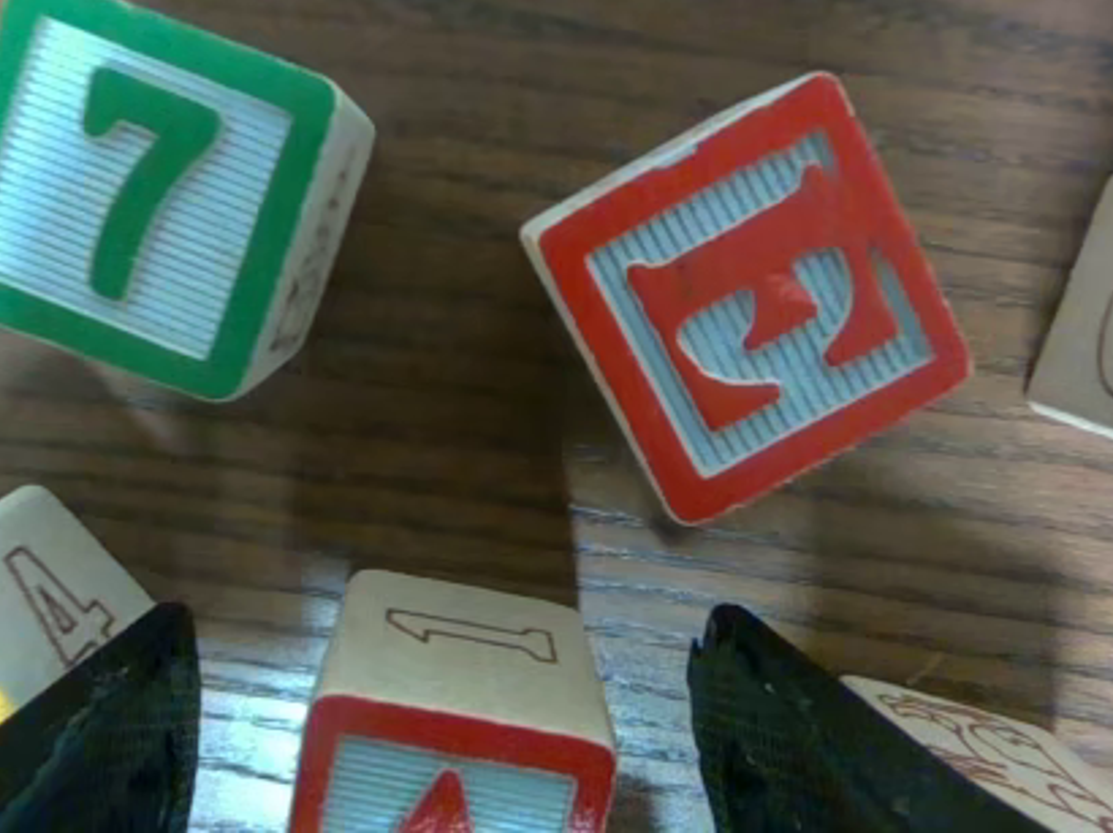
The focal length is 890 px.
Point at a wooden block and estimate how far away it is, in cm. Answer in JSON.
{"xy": [460, 725], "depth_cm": 8.1}
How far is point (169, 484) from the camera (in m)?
0.111
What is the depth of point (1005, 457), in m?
0.107
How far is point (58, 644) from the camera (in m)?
0.092
